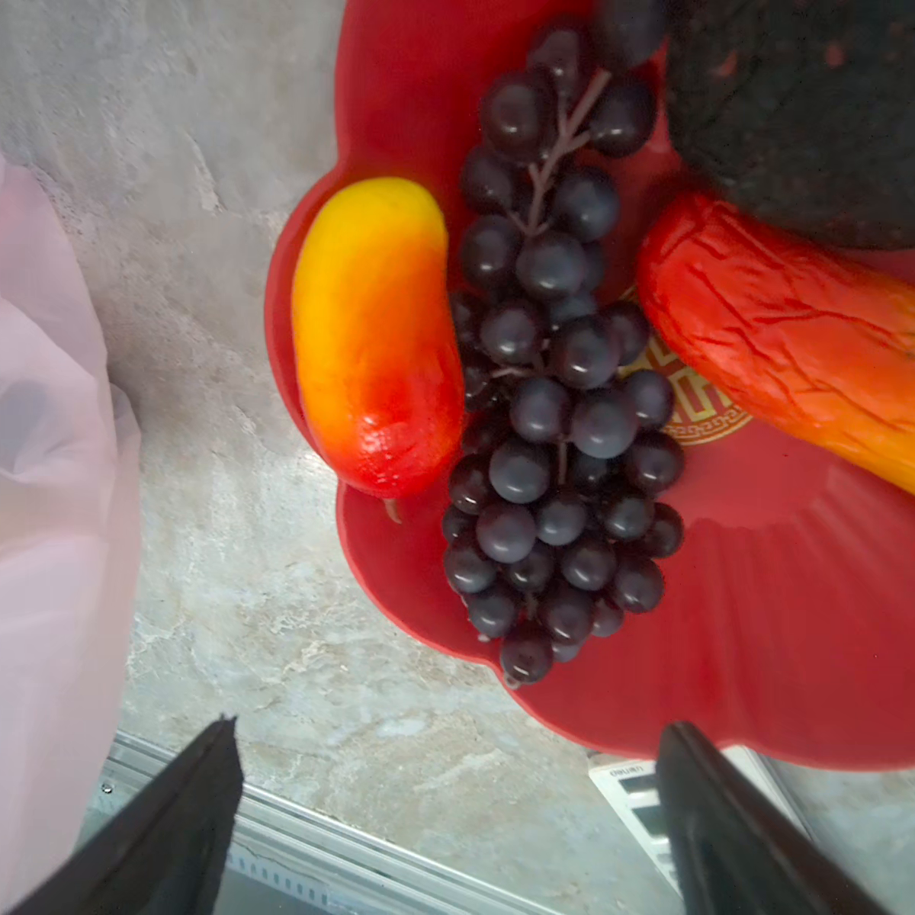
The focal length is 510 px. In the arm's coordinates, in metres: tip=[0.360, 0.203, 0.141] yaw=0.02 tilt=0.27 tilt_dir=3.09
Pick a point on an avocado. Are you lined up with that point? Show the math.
Avocado: at (857, 119)
Going straight down, the gripper lands at: (504, 534)
Offset right in the image ~ 0.062 m
Offset up in the image ~ 0.098 m
Image right, in the arm's axes = (cos(yaw), sin(yaw)) = (cos(0.02), sin(0.02)) = (1.000, 0.020)
Image up, in the arm's axes = (-sin(yaw), cos(yaw)) = (-0.020, 1.000)
Move = offset right * image right + offset up * image up = 0.062 * (1.000, 0.020) + 0.098 * (-0.020, 1.000) = (0.060, 0.099) m
Target = tip + move = (0.360, 0.203) + (0.060, 0.099) = (0.420, 0.302) m
Length of the move = sqrt(0.060**2 + 0.099**2) = 0.116 m
Lined up (within 0.02 m)? 0.116 >= 0.02, so no
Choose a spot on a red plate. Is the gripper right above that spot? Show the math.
Red plate: at (867, 634)
Going straight down, the gripper lands at: (504, 534)
Offset right in the image ~ 0.118 m
Offset up in the image ~ -0.037 m
Image right, in the arm's axes = (cos(yaw), sin(yaw)) = (cos(0.02), sin(0.02)) = (1.000, 0.020)
Image up, in the arm's axes = (-sin(yaw), cos(yaw)) = (-0.020, 1.000)
Move = offset right * image right + offset up * image up = 0.118 * (1.000, 0.020) + (-0.037) * (-0.020, 1.000) = (0.119, -0.035) m
Target = tip + move = (0.360, 0.203) + (0.119, -0.035) = (0.479, 0.168) m
Length of the move = sqrt(0.119**2 + (-0.035)**2) = 0.124 m
Lined up (within 0.02 m)? 0.124 >= 0.02, so no
